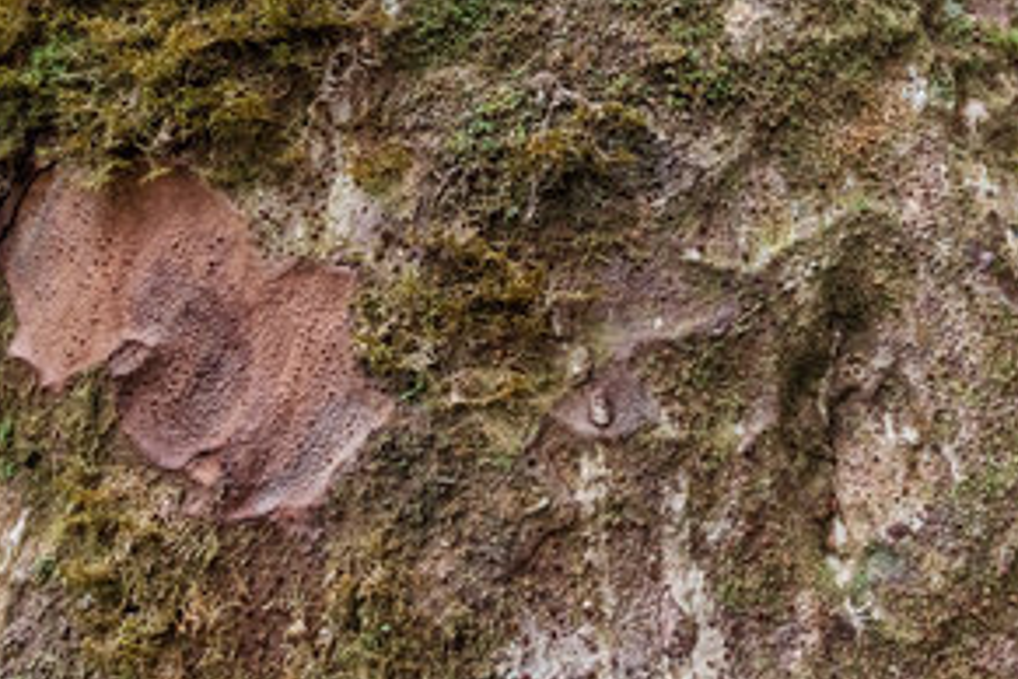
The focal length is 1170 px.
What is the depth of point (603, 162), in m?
0.555
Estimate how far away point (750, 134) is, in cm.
56.9
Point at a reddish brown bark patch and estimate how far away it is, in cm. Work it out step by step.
Location: (194, 337)
Edge pixels: (26, 201), (351, 460)
Apparent size = √((351 - 26)² + (460 - 201)²) = 416 px
True size ≈ 20.0 cm
Distance = focal length · true size / apparent size = 1170 · 20.0 / 416 = 56.2 cm
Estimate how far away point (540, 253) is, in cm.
55.2
